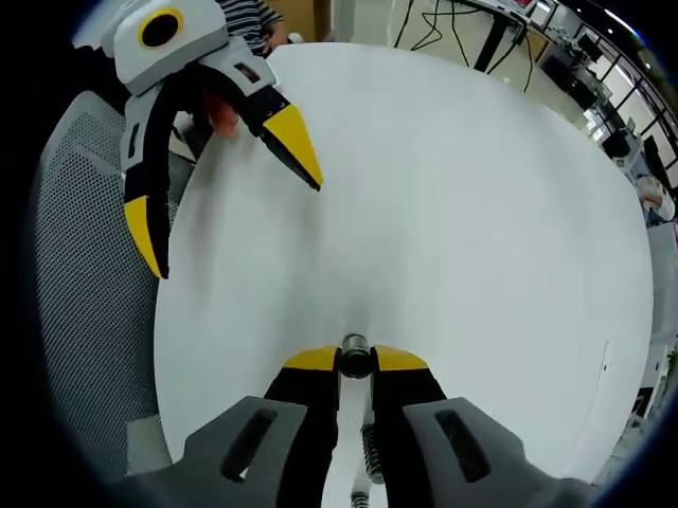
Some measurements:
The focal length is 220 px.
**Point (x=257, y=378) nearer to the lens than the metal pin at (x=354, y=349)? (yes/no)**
No.

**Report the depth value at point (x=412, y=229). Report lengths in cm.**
16.7

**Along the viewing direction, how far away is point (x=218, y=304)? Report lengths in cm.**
15.0

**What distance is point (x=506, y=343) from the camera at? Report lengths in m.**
0.142

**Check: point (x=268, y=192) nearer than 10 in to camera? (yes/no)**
Yes.

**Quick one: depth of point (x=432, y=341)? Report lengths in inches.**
5.7

